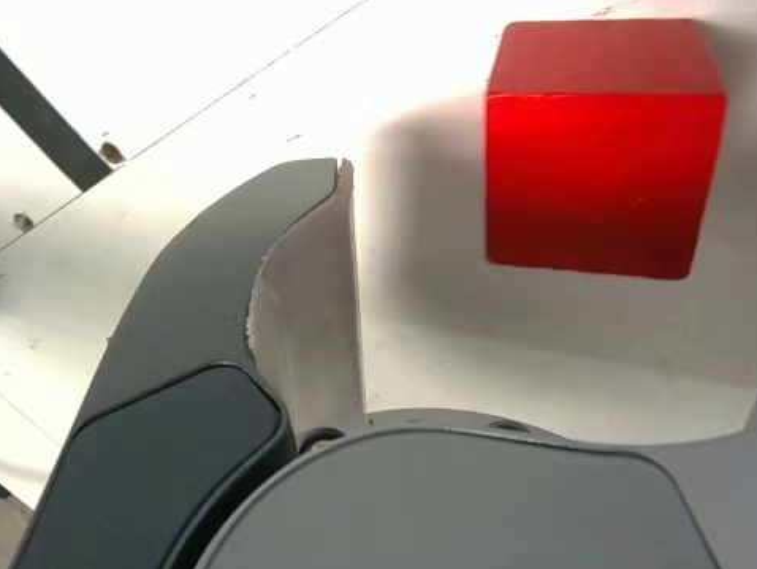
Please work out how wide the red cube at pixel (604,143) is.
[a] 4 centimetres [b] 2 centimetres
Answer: [a] 4 centimetres
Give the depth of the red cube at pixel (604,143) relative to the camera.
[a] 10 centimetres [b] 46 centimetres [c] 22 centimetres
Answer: [a] 10 centimetres
